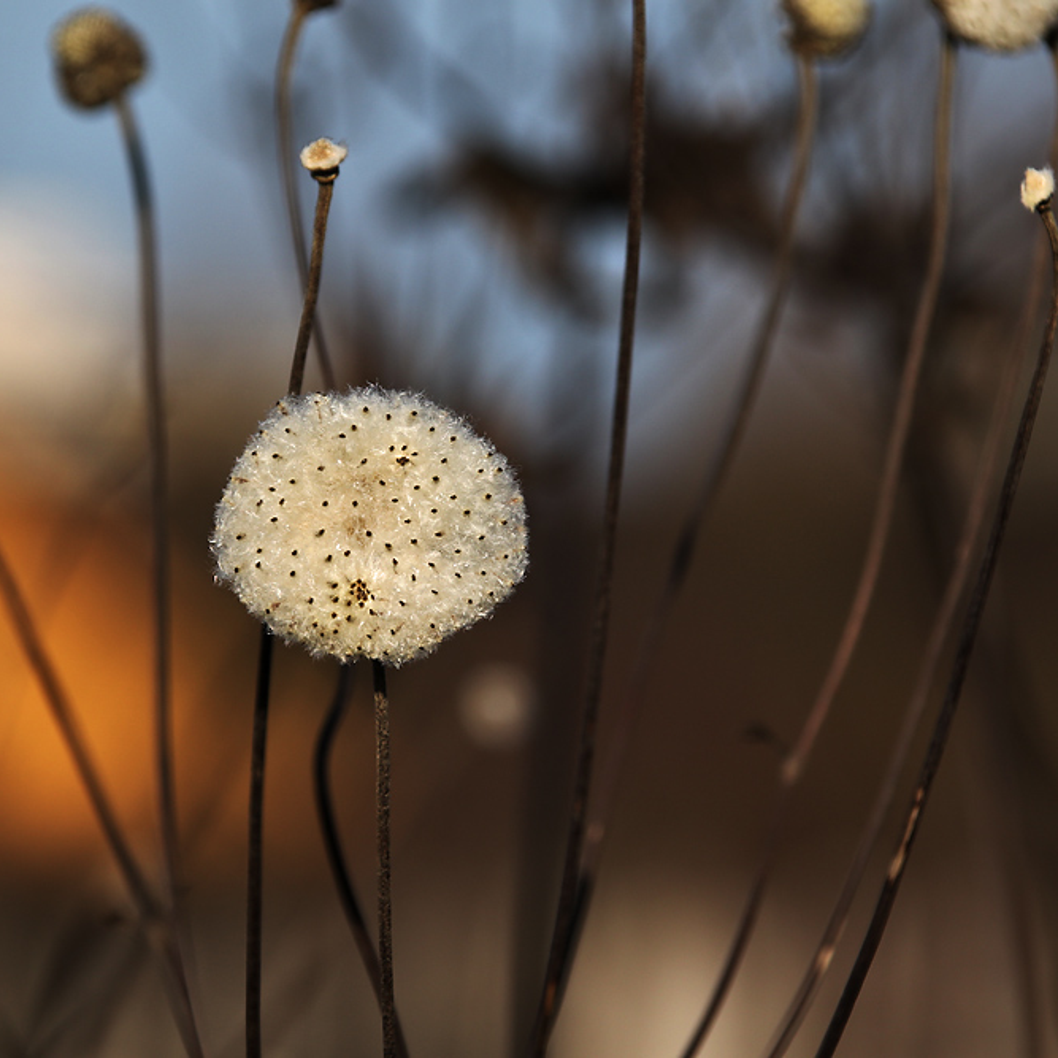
Q1. I'd like to know which is nearer the camera: the white fuzzy sphere seen at (370,525) or the dark brown twig seen at (159,511).
A) the white fuzzy sphere
B) the dark brown twig
A1. A) the white fuzzy sphere

Q2. How far are the dark brown twig seen at (159,511) and the white fuzzy sphere seen at (370,525) from each other?
A) 1.3 inches
B) 2.9 inches
A2. A) 1.3 inches

Q3. distance camera the point at (400,616)
A) 1.7 inches
B) 3.4 inches
A3. B) 3.4 inches

Q4. the depth at the point at (386,517)?
A) 3.5 inches
B) 1.7 inches
A4. A) 3.5 inches

Q5. please estimate depth for the point at (451,573)
A) 5.1 inches
B) 3.5 inches
C) 2.4 inches
D) 7.4 inches
A5. B) 3.5 inches

Q6. what is distance between the point at (400,616) and the point at (405,414)
A6. 0.5 inches.

Q7. Quick one: depth of the point at (405,414)?
A) 3.5 inches
B) 6.3 inches
A7. A) 3.5 inches

